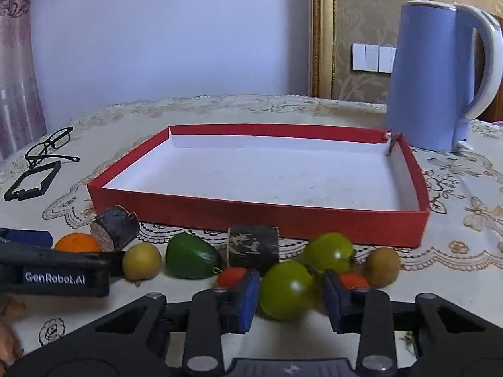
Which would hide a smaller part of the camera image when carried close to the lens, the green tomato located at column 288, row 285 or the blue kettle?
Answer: The green tomato.
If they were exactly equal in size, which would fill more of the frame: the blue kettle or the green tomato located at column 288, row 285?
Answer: The green tomato.
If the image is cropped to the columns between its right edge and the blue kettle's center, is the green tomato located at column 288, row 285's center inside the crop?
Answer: No.
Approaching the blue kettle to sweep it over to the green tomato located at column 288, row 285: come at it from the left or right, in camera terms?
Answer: Right.
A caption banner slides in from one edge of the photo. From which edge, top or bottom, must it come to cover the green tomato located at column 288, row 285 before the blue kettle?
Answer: Bottom.
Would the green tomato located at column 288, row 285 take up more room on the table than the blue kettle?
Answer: No.
